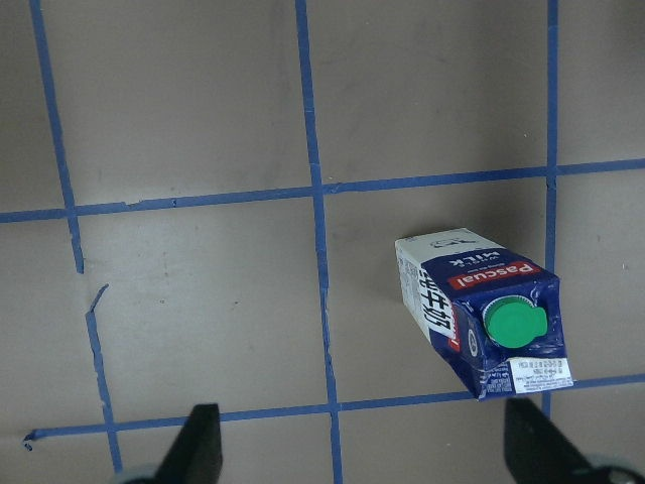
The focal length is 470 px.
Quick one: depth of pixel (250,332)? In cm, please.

49 centimeters

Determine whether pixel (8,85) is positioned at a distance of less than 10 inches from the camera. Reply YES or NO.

NO

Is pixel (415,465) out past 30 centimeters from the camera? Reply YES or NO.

YES

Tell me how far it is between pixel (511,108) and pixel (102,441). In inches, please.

22 inches

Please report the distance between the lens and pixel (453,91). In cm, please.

45 centimeters

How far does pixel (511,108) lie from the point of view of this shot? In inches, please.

18 inches

